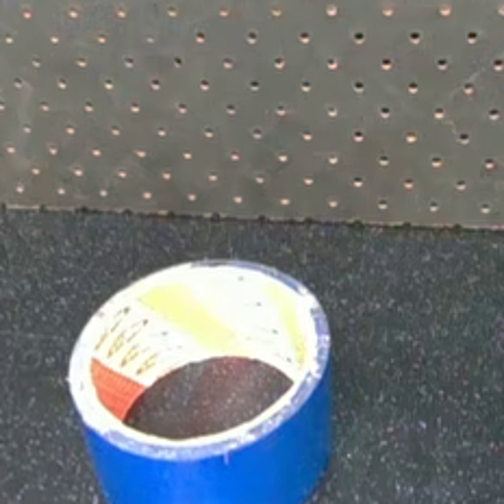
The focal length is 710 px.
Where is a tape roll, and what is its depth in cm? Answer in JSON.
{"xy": [200, 353], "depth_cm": 30.3}
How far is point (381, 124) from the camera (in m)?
0.35
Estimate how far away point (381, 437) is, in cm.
26.6
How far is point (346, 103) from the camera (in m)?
0.35
